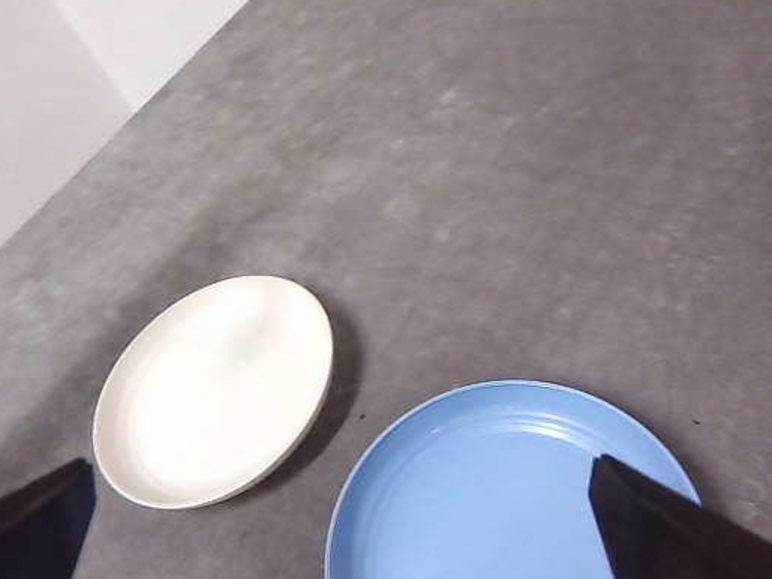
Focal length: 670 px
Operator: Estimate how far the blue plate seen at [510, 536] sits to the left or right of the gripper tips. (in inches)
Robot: Close to 3.6 inches right.
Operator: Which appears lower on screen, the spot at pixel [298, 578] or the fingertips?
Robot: In the image, the spot at pixel [298, 578] appears lower than the fingertips.
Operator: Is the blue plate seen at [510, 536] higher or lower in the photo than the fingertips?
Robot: In the photo, the blue plate seen at [510, 536] appears lower than the fingertips.
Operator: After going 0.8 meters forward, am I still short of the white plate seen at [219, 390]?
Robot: No.
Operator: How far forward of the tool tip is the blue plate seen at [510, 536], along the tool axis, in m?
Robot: 0.201 meters or so.
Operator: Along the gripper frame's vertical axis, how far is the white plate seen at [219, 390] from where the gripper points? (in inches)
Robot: The gripper should go 6.7 inches down.
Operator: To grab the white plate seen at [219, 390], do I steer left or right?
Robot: Confirmed: left.
